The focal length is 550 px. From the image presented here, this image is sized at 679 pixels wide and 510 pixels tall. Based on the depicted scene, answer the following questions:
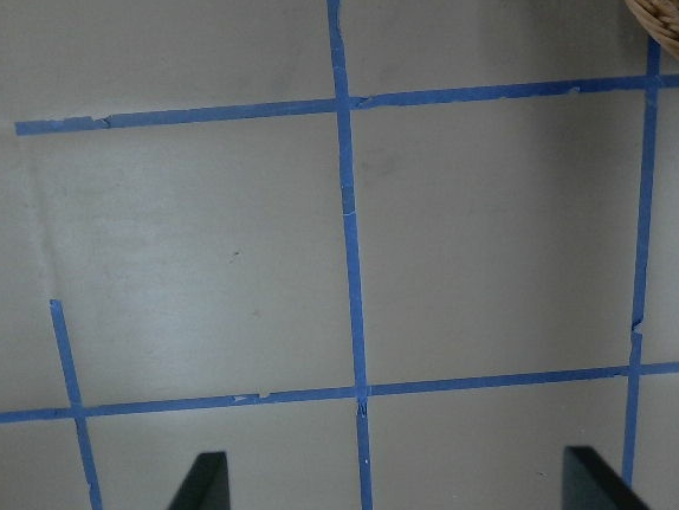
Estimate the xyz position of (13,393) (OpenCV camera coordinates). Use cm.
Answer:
(-27.8, 11.8, 47.3)

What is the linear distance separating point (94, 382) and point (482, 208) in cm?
35.5

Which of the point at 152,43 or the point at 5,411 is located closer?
the point at 152,43

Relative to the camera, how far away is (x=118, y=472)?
490 mm

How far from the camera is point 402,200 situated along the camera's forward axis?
43.1cm

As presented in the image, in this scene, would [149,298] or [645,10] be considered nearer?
[645,10]

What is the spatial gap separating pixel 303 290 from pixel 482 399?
18.3 cm

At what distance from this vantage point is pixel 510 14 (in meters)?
0.399

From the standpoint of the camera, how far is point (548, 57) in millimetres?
406

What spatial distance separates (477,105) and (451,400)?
24.7 cm

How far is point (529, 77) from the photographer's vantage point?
40.9 cm

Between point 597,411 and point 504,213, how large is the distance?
20.0cm

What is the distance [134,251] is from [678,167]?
437 mm

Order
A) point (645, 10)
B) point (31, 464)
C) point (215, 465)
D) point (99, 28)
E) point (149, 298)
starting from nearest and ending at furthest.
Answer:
point (215, 465)
point (645, 10)
point (99, 28)
point (149, 298)
point (31, 464)

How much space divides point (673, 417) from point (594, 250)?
177 millimetres

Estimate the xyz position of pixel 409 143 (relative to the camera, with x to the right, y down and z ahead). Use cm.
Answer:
(5.4, -8.6, 42.1)

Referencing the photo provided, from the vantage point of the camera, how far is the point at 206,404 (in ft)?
1.555

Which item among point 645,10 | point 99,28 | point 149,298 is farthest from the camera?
point 149,298

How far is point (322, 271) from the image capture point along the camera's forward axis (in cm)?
44.6

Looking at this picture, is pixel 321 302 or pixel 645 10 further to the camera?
pixel 321 302

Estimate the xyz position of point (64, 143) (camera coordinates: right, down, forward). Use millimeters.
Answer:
(-209, -85, 423)

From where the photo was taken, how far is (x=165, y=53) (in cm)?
40.7

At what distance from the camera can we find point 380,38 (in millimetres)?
404
